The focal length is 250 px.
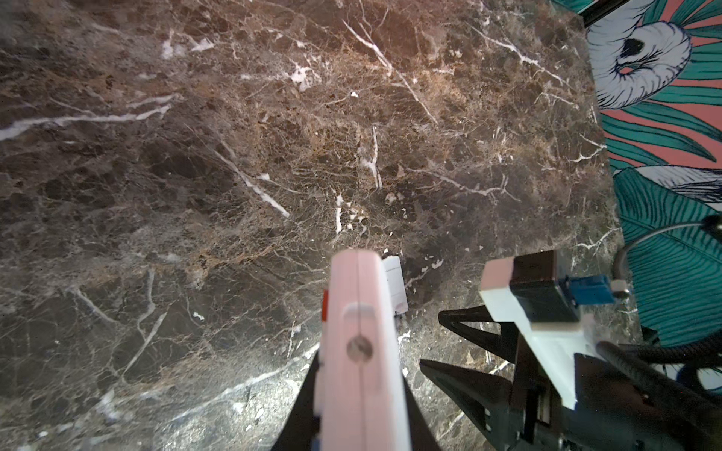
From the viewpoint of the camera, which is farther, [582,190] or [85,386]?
[582,190]

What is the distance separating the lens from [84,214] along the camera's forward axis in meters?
0.186

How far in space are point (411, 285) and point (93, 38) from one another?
362 millimetres

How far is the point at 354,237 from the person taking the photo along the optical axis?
0.279m

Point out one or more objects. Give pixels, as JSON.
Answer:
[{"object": "remote control", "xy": [361, 351]}]

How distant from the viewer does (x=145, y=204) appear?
0.664 feet

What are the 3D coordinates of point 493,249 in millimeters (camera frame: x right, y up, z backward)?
(208, -44, -376)

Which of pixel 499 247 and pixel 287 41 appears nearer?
pixel 287 41

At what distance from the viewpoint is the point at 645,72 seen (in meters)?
0.568

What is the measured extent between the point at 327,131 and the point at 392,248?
144mm

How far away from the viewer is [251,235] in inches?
9.20

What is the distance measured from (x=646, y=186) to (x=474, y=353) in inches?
24.05

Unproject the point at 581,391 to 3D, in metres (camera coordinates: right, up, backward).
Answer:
(0.151, -0.108, -0.168)

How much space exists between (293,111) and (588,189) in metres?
0.609

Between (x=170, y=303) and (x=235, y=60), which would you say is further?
(x=235, y=60)

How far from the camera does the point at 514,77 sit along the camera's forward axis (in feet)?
1.476

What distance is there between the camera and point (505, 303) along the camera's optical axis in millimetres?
155

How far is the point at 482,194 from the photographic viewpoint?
1.238 feet
